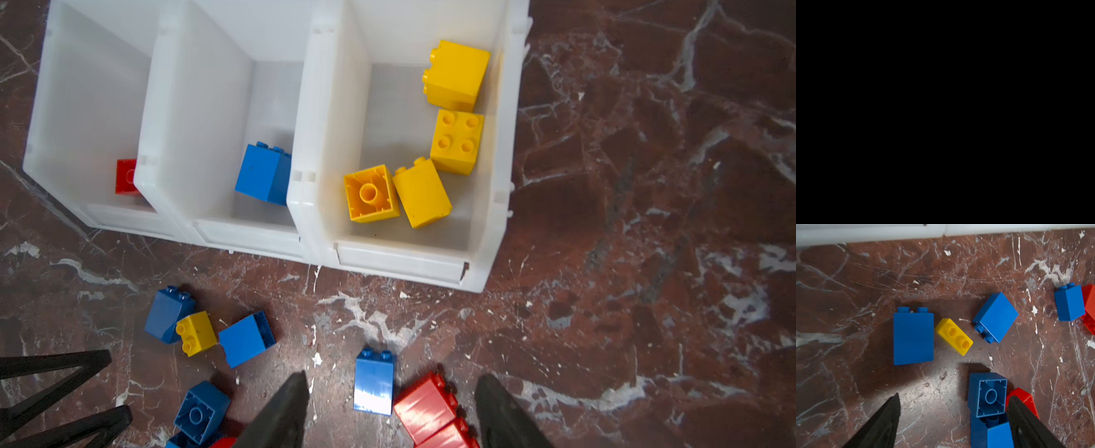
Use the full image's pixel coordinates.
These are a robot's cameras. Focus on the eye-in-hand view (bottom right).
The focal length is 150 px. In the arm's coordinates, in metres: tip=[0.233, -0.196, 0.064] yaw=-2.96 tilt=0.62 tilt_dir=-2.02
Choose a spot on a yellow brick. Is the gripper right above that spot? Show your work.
Yellow brick: at (953, 336)
Where the gripper would land: (931, 375)
Gap right in the picture ≈ 0.013 m
Gap up in the picture ≈ 0.036 m
Picture right, in the arm's axes = (cos(yaw), sin(yaw)) = (cos(-2.96), sin(-2.96)) = (-0.984, -0.181)
Picture up, in the arm's axes = (-sin(yaw), cos(yaw)) = (0.181, -0.984)
Move = gap right × picture right + gap up × picture up = 0.013 × (-0.984, -0.181) + 0.036 × (0.181, -0.984) = (-0.006, -0.038) m
Target = tip + move = (0.233, -0.196) + (-0.006, -0.038) = (0.227, -0.234) m
Distance to move = √((-0.006)² + (-0.038)²) = 0.038 m
Lined up (within 0.02 m)? 0.038 ≥ 0.02, so no
